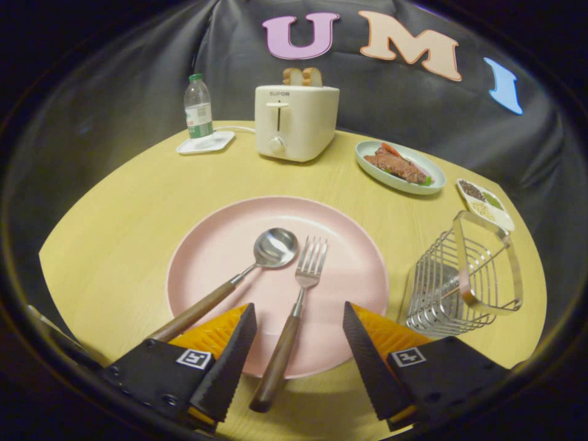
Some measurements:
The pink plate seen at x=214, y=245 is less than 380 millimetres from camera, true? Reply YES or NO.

YES.

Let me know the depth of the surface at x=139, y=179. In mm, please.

~347 millimetres.

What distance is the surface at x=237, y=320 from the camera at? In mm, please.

~115 millimetres.

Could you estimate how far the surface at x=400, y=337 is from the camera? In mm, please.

~80 millimetres.

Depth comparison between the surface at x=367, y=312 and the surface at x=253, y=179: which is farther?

The surface at x=253, y=179.

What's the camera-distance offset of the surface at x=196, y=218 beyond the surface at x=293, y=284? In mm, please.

~74 millimetres.

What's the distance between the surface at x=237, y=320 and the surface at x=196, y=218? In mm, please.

~192 millimetres.

